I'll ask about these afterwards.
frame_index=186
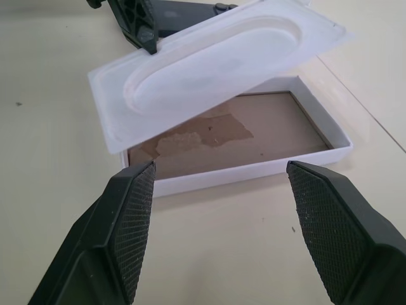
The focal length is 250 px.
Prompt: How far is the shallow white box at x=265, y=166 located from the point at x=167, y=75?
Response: My estimate is 0.098 m.

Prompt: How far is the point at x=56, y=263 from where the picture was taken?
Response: Around 0.055 m.

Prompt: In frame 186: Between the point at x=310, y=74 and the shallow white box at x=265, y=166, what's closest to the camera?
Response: The shallow white box at x=265, y=166 is the nearer one.

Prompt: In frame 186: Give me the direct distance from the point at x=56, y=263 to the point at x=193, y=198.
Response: It's about 0.126 m.

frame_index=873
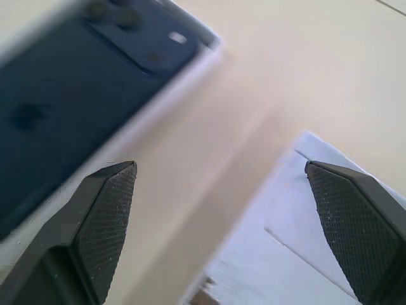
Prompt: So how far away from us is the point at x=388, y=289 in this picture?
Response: Maybe 0.061 m.

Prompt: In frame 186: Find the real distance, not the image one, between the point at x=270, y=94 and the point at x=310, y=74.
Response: Somewhere around 0.072 m.

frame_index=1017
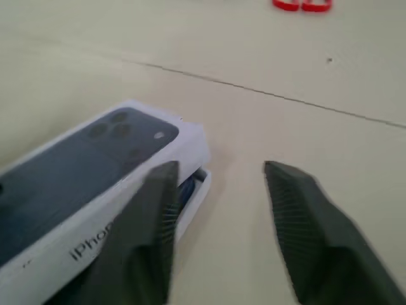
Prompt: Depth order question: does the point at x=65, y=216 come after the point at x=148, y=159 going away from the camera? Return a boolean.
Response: False

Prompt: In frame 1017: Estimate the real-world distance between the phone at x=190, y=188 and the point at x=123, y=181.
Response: Straight line: 0.040 m.

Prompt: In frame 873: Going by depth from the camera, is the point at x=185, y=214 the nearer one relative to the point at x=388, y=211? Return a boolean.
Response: False

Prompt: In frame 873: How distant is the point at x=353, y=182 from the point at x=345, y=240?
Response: Somewhere around 0.018 m.

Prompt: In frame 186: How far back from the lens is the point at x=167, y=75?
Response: Somewhere near 0.177 m.

